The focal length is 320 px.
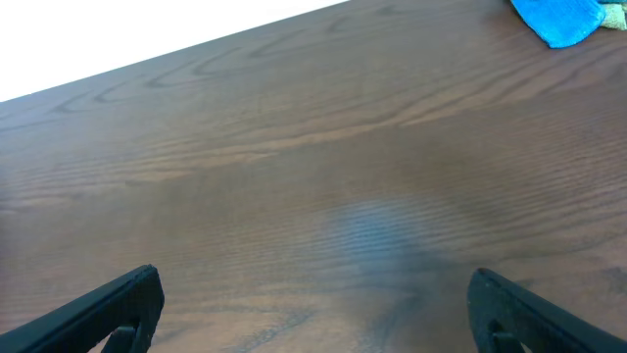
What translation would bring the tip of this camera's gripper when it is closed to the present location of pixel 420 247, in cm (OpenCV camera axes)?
(8.9, 2.4, 16.2)

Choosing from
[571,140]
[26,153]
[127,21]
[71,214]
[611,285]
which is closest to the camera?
[611,285]

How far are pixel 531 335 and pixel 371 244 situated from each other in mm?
202

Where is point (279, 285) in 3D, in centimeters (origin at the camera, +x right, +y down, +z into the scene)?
(-2.6, 9.3, 26.6)

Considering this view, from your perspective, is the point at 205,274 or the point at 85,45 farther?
the point at 85,45

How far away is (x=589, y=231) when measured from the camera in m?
0.232

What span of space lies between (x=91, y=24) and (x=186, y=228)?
50.3 cm

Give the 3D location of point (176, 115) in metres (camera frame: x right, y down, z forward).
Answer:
(-0.200, -0.089, 0.473)

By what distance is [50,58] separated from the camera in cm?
62.4

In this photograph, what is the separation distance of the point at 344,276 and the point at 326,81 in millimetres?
270

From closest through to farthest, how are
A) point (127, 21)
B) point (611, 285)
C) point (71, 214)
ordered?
point (611, 285)
point (71, 214)
point (127, 21)

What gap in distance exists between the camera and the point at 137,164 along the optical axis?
0.421 m

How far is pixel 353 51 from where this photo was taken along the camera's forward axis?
462 mm

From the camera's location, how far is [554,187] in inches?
10.21

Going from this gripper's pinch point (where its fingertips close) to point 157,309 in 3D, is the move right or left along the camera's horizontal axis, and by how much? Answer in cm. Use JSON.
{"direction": "left", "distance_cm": 4.6}

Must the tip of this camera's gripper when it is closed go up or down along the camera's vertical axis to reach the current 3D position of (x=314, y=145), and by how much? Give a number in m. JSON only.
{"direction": "up", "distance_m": 0.068}

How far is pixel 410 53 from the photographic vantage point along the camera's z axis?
425 mm

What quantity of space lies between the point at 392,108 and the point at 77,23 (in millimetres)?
601

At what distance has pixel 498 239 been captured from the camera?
0.245 m

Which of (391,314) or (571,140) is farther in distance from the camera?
(571,140)

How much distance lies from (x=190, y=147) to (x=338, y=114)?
0.197 m

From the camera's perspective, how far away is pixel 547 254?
230 mm

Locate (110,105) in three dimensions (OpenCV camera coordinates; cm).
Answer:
(-34.7, -12.0, 54.6)

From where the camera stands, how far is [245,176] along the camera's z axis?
1.171ft

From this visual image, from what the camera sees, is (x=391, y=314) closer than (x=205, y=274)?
Yes

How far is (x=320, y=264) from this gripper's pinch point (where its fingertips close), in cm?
17.9

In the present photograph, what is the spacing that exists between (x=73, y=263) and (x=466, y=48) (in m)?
0.525
